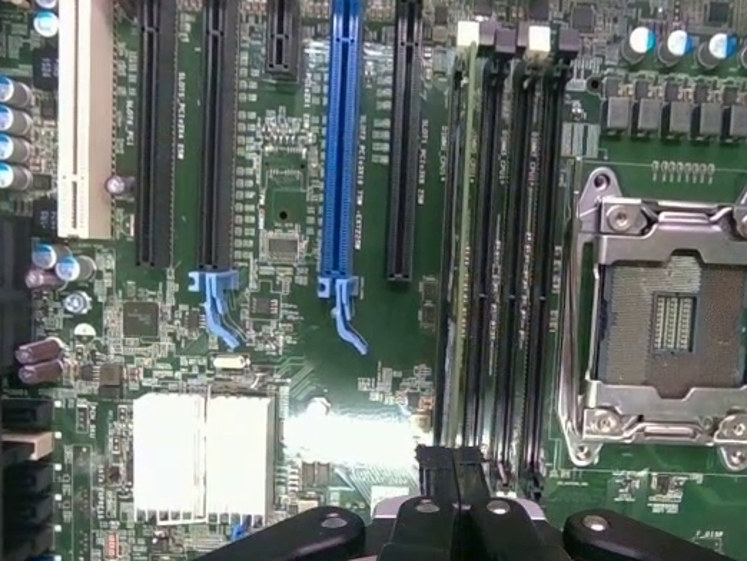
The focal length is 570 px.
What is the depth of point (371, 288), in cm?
19.3
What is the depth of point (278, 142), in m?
0.188
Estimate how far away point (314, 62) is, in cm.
18.7
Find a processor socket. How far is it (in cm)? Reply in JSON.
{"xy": [689, 365], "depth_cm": 19.4}
